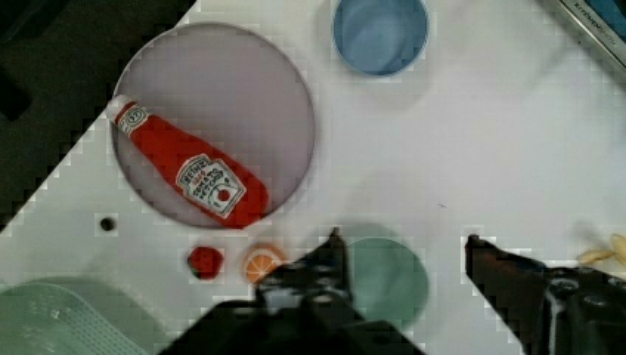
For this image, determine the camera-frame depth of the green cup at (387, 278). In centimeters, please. About 52.9 cm
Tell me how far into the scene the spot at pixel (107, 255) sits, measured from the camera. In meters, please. About 0.514 m
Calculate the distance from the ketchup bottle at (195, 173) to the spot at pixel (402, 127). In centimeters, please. About 23.9 cm
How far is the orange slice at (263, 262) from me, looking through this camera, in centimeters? About 50.0 cm
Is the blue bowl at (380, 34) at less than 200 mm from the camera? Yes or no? No
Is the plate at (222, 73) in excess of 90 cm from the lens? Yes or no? No
